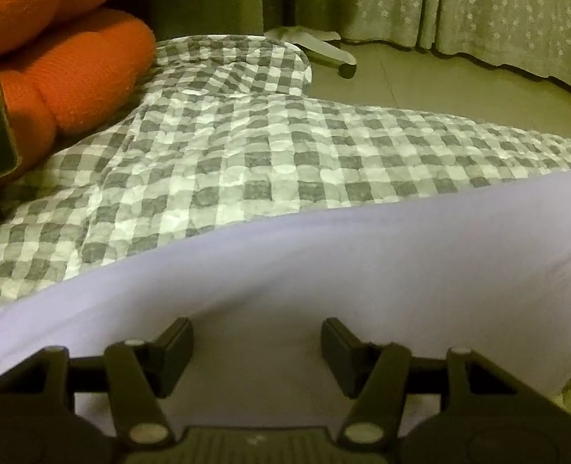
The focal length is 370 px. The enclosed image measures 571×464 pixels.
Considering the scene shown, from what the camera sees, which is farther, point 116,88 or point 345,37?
point 345,37

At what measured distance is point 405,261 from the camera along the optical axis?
0.197 meters

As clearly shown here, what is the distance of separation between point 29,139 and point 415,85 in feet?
4.484

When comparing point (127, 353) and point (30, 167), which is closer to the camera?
point (127, 353)

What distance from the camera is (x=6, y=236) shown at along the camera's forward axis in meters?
0.225

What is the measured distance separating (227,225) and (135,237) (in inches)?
2.25

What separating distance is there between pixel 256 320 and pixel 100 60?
292 mm

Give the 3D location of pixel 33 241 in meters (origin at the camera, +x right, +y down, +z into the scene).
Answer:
(-0.181, 0.006, 0.222)

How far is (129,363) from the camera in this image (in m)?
0.085

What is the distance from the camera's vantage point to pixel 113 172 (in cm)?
25.1

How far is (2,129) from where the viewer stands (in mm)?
185

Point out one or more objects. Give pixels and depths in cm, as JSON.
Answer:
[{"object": "checked bedcover", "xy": [220, 149], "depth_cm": 27.1}, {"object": "lavender garment", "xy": [358, 266], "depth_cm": 19.4}, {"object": "orange knotted cushion", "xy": [28, 20], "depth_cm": 22.6}]

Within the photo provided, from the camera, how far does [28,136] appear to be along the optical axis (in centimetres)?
25.0

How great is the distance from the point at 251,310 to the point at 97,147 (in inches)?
8.67

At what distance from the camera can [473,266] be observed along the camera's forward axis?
196 mm

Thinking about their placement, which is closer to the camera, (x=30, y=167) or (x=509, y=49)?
(x=30, y=167)

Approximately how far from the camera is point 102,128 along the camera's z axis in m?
0.324

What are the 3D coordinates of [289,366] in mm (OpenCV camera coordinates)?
(3, 59, 156)
